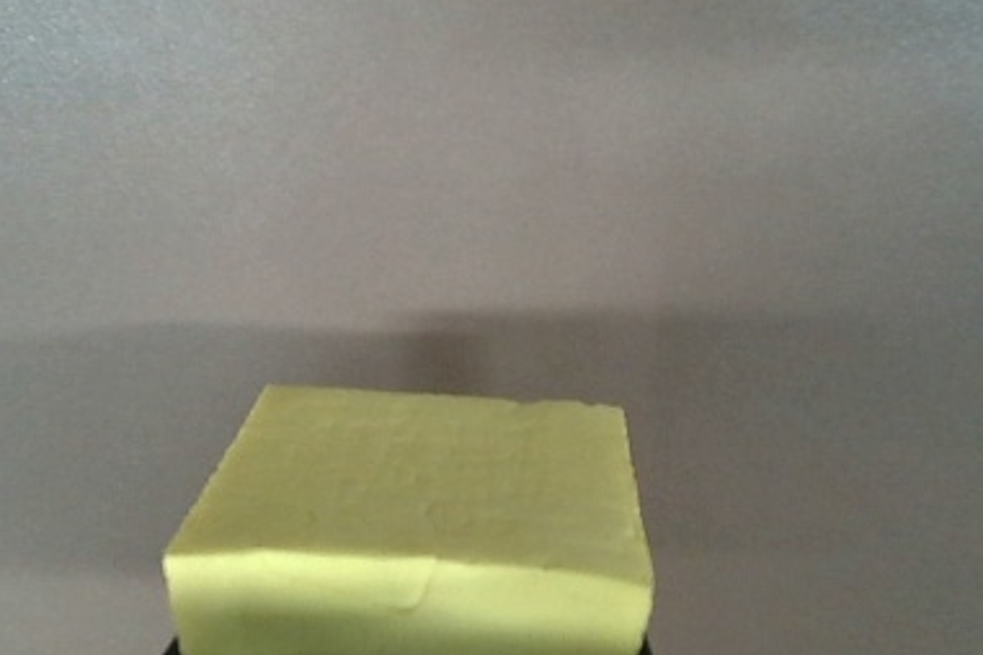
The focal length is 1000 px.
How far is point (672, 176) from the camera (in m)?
0.22
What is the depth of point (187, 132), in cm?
22.0
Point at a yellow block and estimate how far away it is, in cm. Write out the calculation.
Position in the image: (408, 576)
Endpoints: (184, 652), (635, 652)
Span in the image = 635 − 184 = 451 px
True span ≈ 6.0 cm
Depth = focal length × true span / span in the image = 1000 × 6.0 / 451 = 13.3 cm
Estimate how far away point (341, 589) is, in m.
0.13
